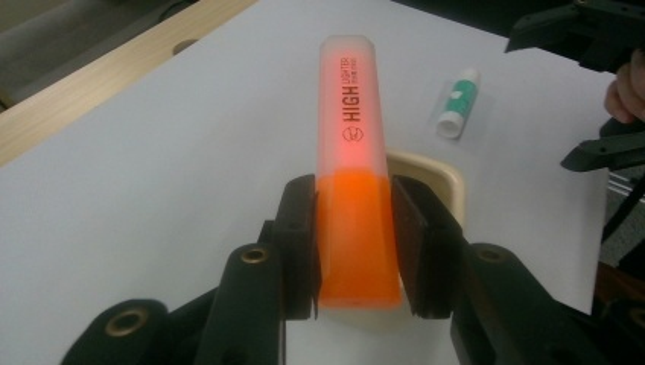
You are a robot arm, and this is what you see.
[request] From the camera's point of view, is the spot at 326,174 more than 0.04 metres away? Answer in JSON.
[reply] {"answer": true}
